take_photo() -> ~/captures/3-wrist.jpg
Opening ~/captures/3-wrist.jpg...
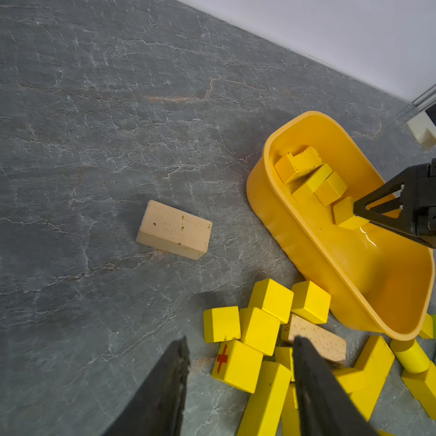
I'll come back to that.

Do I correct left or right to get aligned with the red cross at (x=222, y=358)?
Left.
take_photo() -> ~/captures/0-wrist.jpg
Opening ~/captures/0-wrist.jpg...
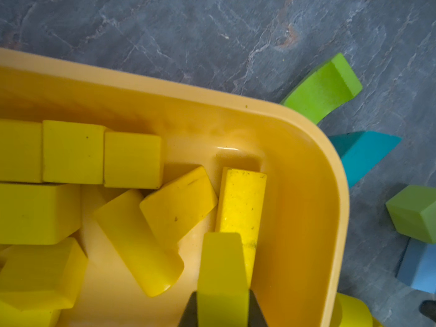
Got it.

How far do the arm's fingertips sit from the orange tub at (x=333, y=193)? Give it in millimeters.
73mm.
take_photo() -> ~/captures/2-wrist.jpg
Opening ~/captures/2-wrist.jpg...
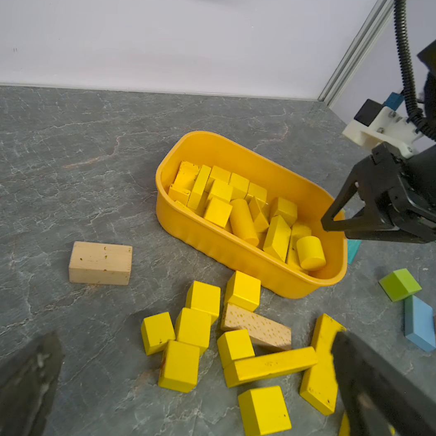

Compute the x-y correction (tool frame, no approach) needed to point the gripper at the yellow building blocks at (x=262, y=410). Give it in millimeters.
Right: 62mm / down: 169mm.
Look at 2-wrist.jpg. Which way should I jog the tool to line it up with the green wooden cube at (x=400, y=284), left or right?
Right.
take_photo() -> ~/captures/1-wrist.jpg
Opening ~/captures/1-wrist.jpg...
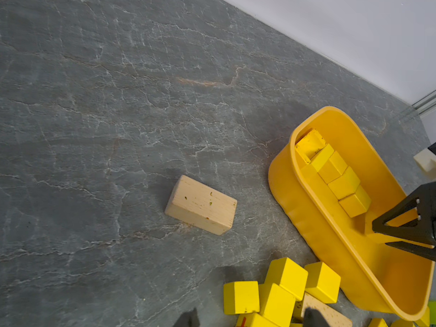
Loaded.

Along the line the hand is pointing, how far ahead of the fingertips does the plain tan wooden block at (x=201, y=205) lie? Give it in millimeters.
127mm.
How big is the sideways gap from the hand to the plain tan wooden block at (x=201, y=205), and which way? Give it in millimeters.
Left: 40mm.
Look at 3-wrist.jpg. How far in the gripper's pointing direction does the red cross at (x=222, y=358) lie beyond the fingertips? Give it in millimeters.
70mm.
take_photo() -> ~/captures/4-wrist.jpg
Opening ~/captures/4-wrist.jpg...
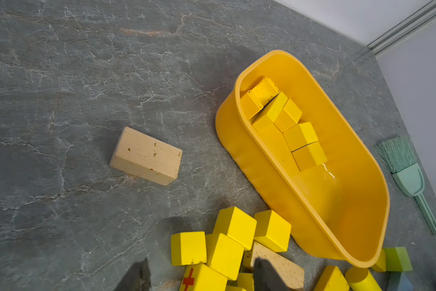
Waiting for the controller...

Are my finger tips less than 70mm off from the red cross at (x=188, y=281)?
No.
